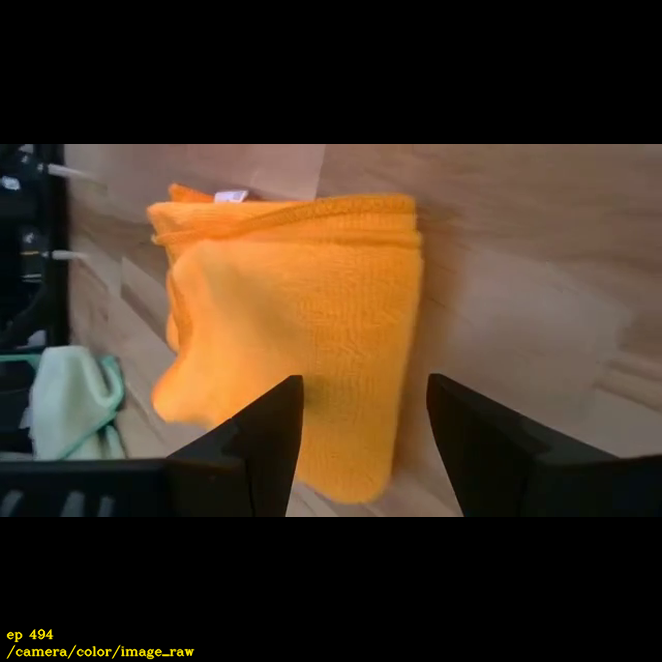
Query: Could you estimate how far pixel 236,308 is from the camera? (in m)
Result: Looks like 0.145 m.
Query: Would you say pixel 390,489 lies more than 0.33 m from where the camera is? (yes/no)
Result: no
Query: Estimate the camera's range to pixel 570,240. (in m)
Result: It's roughly 0.090 m from the lens.
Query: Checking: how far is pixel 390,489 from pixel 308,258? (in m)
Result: 0.097 m
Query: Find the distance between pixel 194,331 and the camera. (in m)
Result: Somewhere near 0.164 m.
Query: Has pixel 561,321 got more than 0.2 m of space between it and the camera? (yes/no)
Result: no
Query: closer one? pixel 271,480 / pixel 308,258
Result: Pixel 271,480, it seems.
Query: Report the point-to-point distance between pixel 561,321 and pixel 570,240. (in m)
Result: Estimated: 0.022 m.
